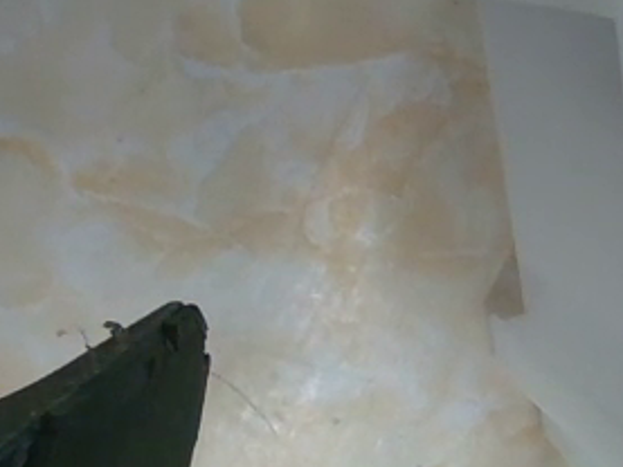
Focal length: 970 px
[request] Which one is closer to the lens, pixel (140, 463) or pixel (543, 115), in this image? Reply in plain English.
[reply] Between pixel (140, 463) and pixel (543, 115), the one more in the foreground is pixel (140, 463).
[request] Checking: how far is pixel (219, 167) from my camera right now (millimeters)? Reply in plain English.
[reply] Pixel (219, 167) is at a depth of 200 mm.
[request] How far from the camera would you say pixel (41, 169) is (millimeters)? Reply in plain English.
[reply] Pixel (41, 169) appears at a camera distance of 191 mm.
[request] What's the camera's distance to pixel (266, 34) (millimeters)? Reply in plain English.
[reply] Relative to the camera, pixel (266, 34) sits at a depth of 194 mm.
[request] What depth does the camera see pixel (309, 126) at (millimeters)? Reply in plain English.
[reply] Measured from the camera, pixel (309, 126) is 202 mm away.
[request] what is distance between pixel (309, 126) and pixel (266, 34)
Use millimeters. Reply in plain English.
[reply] The 3D distance between pixel (309, 126) and pixel (266, 34) comes to 21 mm.
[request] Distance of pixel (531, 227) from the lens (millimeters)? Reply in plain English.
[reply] Measured from the camera, pixel (531, 227) is 209 mm away.
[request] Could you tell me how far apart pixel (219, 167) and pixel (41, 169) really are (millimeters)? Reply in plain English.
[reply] Straight-line distance, pixel (219, 167) to pixel (41, 169): 33 mm.
